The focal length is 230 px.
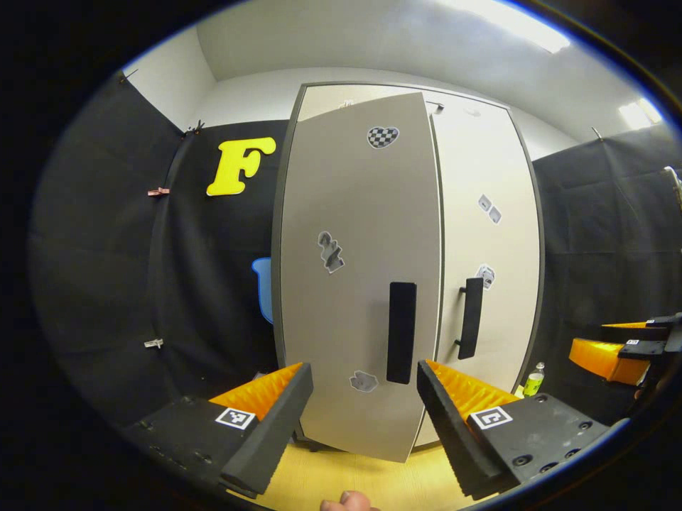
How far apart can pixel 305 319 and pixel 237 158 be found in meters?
0.98

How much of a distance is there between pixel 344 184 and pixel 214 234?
784 mm

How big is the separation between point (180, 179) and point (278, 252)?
0.91 meters

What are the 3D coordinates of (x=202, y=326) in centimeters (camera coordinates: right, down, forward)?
(-60.9, 34.1, 80.4)

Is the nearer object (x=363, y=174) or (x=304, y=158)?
(x=363, y=174)

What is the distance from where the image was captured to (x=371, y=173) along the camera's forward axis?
11.91 inches

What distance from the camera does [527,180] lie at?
0.29 metres

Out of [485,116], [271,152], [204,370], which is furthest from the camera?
[271,152]

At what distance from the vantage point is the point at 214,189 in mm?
893

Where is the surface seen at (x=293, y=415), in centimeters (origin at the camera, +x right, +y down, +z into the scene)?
(-2.9, 9.8, 9.3)

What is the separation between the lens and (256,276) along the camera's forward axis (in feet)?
2.97

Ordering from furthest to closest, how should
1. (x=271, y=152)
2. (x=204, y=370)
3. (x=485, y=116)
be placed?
(x=271, y=152) > (x=204, y=370) > (x=485, y=116)

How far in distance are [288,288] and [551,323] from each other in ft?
3.75

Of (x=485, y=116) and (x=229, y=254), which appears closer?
(x=485, y=116)

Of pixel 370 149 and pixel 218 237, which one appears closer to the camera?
pixel 370 149

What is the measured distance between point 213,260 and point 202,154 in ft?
2.07

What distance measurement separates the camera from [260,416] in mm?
72

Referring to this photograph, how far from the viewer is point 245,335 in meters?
0.86

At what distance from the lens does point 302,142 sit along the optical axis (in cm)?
38.2

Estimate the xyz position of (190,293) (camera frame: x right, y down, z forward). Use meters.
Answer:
(-0.650, 0.179, 0.809)

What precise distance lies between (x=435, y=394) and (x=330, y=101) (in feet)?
2.02

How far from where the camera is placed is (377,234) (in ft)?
0.97

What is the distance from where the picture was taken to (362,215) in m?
0.31
